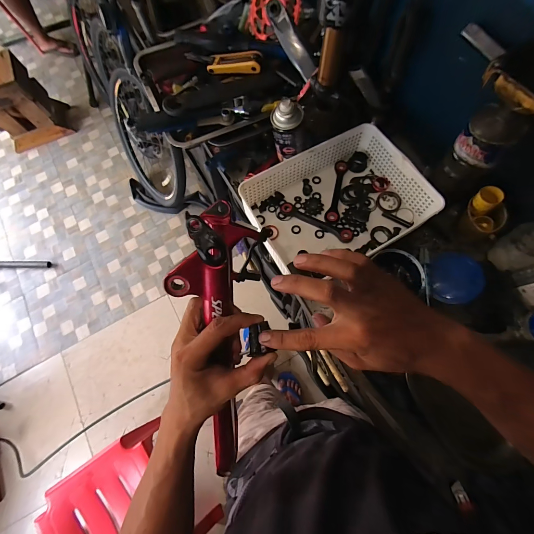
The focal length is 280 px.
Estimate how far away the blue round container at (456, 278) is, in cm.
57.4
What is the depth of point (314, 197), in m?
0.545
